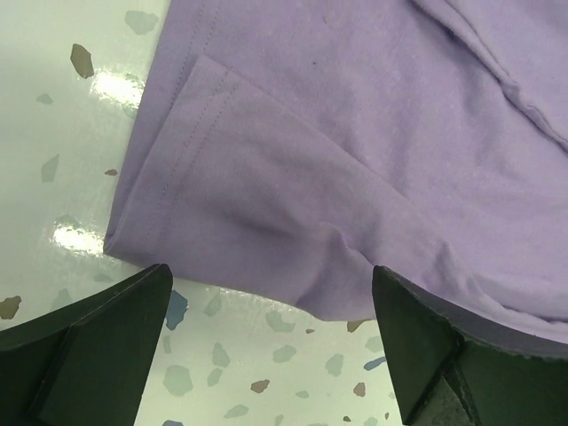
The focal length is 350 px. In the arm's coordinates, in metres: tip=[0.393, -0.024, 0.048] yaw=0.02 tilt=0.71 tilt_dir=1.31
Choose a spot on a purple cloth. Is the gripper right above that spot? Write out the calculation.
Purple cloth: pixel (320, 141)
Where the gripper would land: (256, 250)
Gap right in the image ≈ 0.034 m
Gap up in the image ≈ 0.057 m
Image right, in the arm's axes = (cos(yaw), sin(yaw)) = (cos(0.02), sin(0.02)) = (1.000, 0.020)
Image up, in the arm's axes = (-sin(yaw), cos(yaw)) = (-0.020, 1.000)
Move = gap right × image right + gap up × image up = 0.034 × (1.000, 0.020) + 0.057 × (-0.020, 1.000) = (0.033, 0.058) m
Target = tip + move = (0.393, -0.024) + (0.033, 0.058) = (0.426, 0.034) m
Distance to move = √(0.033² + 0.058²) = 0.067 m
Lined up (within 0.02 m)? 0.067 ≥ 0.02, so no
